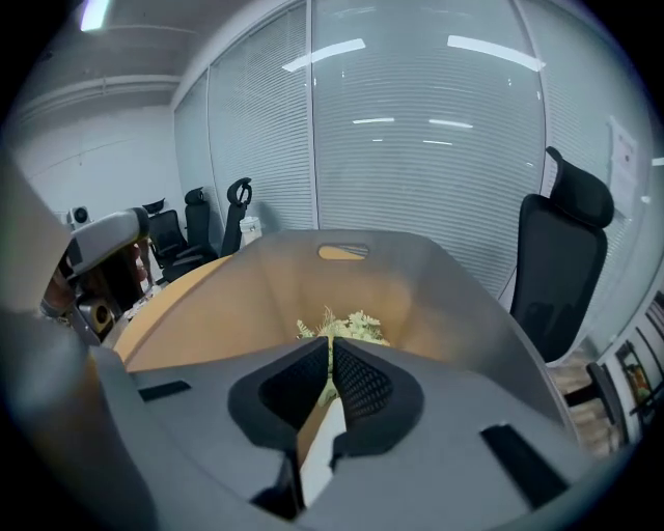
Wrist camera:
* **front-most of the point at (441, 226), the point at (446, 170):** the point at (446, 170)
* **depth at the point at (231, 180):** 101.4 centimetres
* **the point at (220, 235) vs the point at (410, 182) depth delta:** 83.2 centimetres
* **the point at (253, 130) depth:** 74.6 centimetres
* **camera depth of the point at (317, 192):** 78.8 centimetres
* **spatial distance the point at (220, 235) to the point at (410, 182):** 171.8 centimetres
